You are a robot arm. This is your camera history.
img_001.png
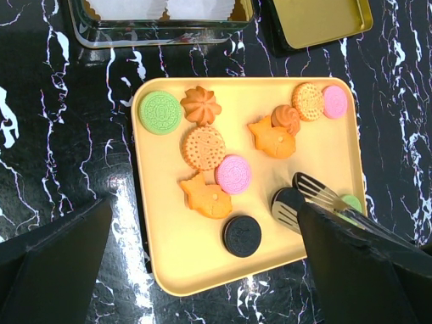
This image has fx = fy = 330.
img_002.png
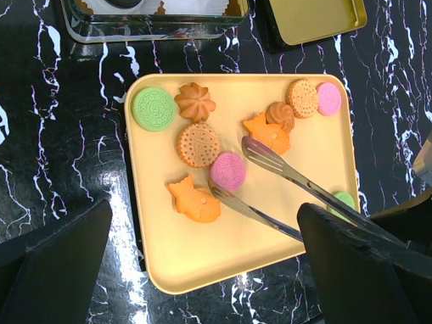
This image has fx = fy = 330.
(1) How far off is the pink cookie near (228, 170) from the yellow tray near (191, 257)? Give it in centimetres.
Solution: 10.1
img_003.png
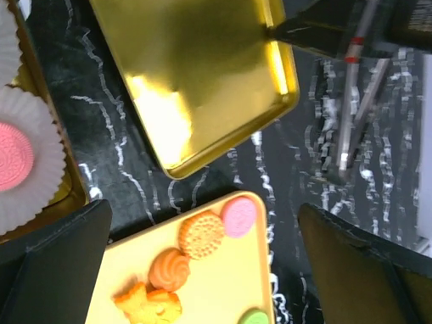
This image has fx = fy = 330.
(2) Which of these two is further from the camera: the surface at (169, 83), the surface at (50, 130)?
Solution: surface at (169, 83)
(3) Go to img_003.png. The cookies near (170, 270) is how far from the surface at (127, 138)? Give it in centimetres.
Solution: 12.3
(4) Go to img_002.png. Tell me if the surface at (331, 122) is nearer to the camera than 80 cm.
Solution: yes
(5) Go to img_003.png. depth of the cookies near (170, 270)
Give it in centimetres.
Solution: 29.5
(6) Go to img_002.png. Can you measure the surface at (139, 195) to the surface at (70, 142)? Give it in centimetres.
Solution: 8.0
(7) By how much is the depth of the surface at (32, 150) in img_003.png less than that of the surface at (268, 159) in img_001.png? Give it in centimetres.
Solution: 18.3
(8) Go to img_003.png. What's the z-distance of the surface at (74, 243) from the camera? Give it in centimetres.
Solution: 10.8
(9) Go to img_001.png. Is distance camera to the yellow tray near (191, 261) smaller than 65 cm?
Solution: yes
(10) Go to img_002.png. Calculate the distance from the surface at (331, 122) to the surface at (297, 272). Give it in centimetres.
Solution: 20.5
